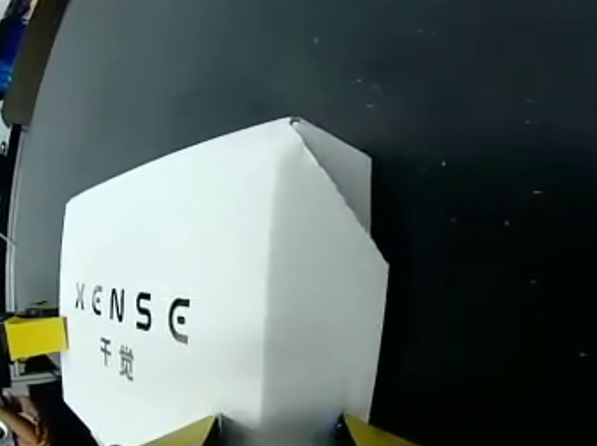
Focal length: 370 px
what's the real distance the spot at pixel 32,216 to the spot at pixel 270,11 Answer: I get 49.1 cm.
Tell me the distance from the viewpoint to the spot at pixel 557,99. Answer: 8.9 cm, roughly.
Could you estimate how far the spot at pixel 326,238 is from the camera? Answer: About 10.0 cm.
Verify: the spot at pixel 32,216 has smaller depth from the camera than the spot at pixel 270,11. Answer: No.
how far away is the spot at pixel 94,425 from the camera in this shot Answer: Approximately 16.0 cm.
